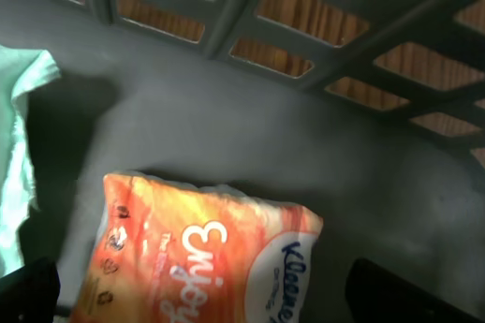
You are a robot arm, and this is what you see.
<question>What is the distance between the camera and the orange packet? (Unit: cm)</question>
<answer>Around 9 cm.</answer>
